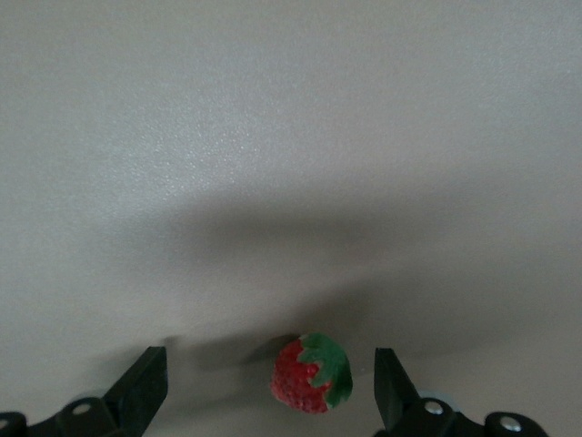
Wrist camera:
breadth of the strawberry (cm): 3.1
